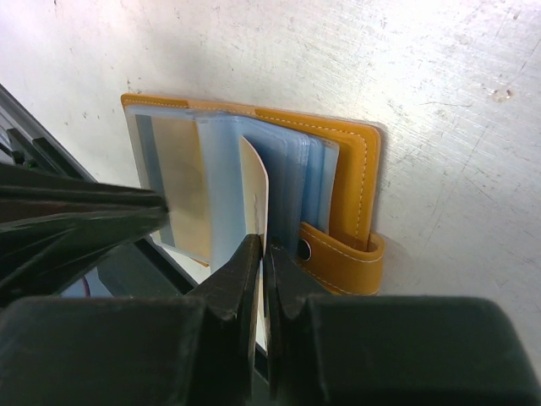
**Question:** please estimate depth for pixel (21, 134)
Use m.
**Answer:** 0.424 meters

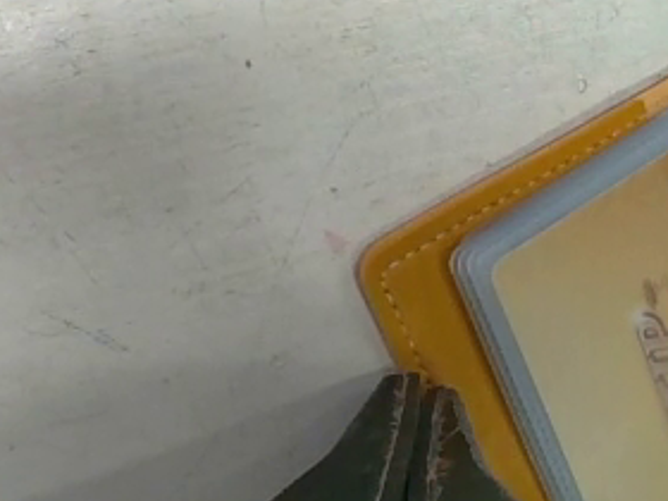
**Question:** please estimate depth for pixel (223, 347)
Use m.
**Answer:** 0.140 meters

